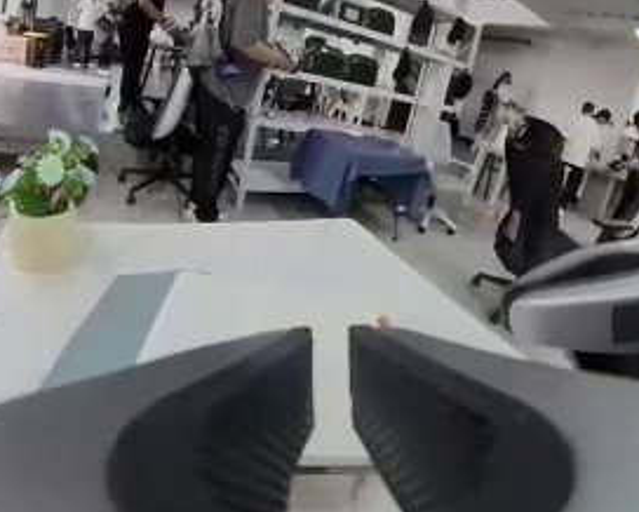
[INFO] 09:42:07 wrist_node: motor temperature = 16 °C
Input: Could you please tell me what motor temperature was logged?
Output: The logged motor temperature was 16 °C.
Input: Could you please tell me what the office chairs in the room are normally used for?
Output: They are normally used for sitting on, often while working at a desk.
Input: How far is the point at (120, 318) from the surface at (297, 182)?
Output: Roughly 2.24 metres in a straight line.
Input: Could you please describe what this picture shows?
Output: A dark two-fingered gripper is held over a white table with a potted plant on it, in a busy workspace with people, shelves and office chairs in the background.
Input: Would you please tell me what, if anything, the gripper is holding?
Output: Nothing, its fingers are empty.
